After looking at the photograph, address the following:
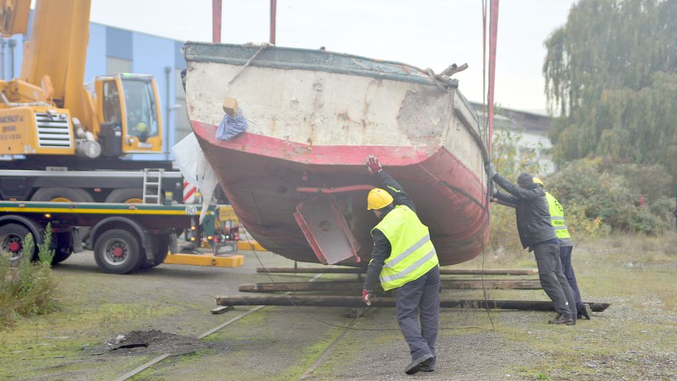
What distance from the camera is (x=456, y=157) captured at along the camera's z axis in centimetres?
653

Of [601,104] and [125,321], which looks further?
[601,104]

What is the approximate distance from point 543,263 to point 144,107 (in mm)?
8433

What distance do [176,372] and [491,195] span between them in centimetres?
393

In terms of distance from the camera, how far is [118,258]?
1147 centimetres

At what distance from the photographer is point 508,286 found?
8854mm

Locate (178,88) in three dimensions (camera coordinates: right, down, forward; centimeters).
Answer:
(-814, -515, 3677)

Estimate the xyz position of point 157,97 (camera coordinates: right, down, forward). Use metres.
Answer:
(-3.35, -1.72, 13.43)

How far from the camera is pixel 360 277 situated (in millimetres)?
9648

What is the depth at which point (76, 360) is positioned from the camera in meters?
6.02

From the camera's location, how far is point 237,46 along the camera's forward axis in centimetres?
618

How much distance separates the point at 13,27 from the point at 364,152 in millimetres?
9458

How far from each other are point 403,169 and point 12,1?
31.7ft

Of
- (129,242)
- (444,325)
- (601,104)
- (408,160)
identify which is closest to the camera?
(408,160)

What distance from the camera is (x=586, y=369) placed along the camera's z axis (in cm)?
543

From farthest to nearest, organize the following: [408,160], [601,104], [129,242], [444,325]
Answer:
1. [601,104]
2. [129,242]
3. [444,325]
4. [408,160]

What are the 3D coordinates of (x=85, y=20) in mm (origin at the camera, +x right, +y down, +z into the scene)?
(-4374, -2943, 12526)

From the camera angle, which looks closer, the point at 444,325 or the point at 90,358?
the point at 90,358

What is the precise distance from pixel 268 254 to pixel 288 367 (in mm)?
10709

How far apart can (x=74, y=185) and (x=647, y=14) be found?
24.6m

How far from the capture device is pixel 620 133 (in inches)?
1081

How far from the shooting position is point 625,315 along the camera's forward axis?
8160 millimetres

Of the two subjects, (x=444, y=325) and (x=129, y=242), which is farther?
(x=129, y=242)
